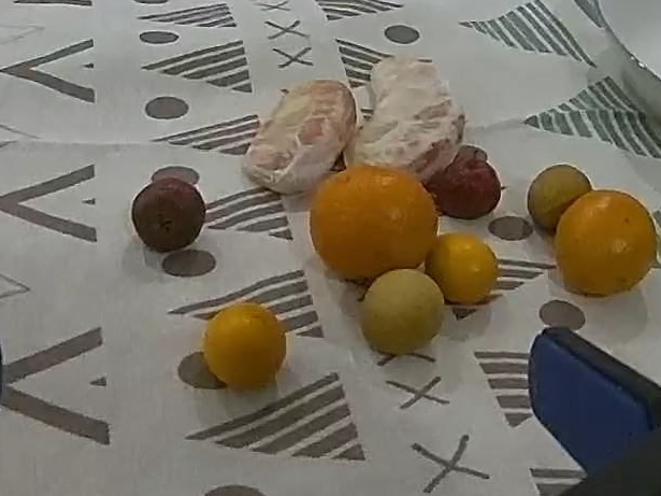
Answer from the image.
[request] If the yellow-green fruit at (402, 311) were pulled directly toward the dark red fruit at (168, 214), would it move to the left or right in the image?
[reply] left
[request] Would a line sliding down from the top of the photo reach the dark red fruit at (168, 214) before the yellow-green fruit at (402, 311)?
[reply] yes
[request] From the camera's angle, does the dark red fruit at (168, 214) head right if it's pushed away from the yellow-green fruit at (402, 311)?
[reply] no
